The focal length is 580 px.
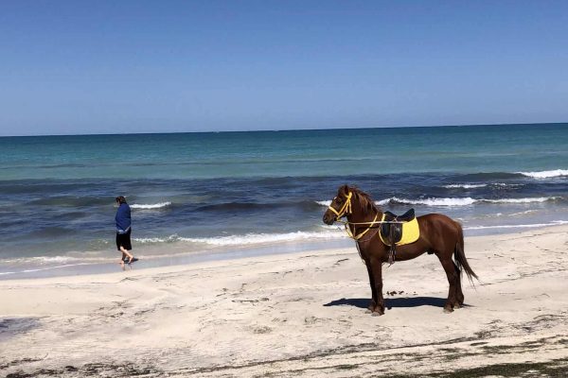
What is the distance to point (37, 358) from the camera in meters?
7.49

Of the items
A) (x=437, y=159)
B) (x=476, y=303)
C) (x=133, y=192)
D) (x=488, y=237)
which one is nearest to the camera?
(x=476, y=303)

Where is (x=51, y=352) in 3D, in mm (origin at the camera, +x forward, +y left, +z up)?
(7715, 3097, -2176)

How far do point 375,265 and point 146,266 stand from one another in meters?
6.91

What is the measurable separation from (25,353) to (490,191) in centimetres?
2462

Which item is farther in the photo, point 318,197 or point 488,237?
point 318,197

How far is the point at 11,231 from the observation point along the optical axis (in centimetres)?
1917

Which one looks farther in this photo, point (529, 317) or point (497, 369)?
point (529, 317)

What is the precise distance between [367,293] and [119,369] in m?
4.72

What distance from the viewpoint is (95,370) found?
23.1 ft

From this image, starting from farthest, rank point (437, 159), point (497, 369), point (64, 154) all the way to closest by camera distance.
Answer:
point (64, 154)
point (437, 159)
point (497, 369)

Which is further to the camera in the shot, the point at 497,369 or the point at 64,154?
the point at 64,154

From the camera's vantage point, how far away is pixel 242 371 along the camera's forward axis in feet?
21.5

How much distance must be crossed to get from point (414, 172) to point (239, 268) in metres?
29.0

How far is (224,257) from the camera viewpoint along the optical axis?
1472cm

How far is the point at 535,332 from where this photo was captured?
757 cm

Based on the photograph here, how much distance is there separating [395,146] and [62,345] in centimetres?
7115

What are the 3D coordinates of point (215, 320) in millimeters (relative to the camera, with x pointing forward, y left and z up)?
(8703, 1032, -1985)

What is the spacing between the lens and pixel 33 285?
11516mm

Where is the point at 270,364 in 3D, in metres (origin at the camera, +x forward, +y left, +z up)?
(6.76, 0.16, -2.05)

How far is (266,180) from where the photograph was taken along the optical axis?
116ft

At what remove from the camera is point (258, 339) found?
25.8 ft

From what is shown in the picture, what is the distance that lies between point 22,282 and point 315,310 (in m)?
6.67
